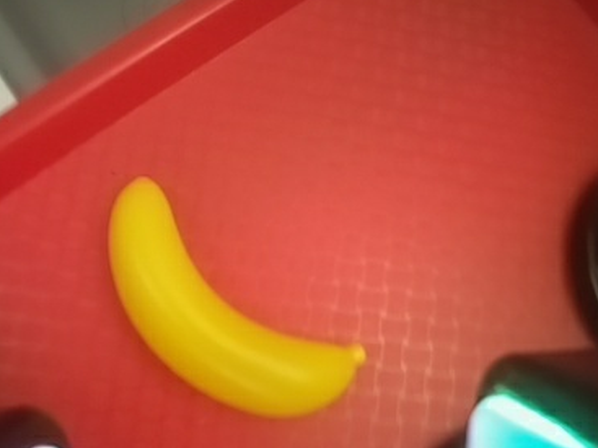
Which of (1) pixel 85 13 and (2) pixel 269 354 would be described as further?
(1) pixel 85 13

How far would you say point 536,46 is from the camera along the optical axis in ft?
0.684

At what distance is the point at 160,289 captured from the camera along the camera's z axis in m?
0.149

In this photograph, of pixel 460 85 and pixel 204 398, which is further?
pixel 460 85

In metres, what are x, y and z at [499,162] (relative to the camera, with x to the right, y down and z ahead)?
(0.071, -0.022, 0.193)

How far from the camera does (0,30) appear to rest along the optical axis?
19.2cm

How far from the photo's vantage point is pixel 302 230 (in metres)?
0.176

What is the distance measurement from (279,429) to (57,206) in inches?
3.88

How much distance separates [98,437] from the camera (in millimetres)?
152

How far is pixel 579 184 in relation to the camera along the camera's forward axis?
0.196m

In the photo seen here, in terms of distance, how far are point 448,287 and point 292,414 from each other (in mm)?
68

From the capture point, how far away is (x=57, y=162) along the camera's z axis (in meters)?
0.172

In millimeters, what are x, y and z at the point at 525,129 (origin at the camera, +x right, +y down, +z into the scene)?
(83, -35, 198)

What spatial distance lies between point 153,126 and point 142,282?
57 millimetres

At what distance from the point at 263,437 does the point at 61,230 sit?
9.0 centimetres

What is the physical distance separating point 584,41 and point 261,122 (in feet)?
0.440

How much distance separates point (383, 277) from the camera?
17.6 centimetres

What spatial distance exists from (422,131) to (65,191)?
0.123 m

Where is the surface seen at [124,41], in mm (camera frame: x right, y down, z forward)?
(-57, -60, 174)

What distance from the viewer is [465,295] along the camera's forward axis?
7.03 inches

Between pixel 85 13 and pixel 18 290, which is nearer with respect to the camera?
pixel 18 290
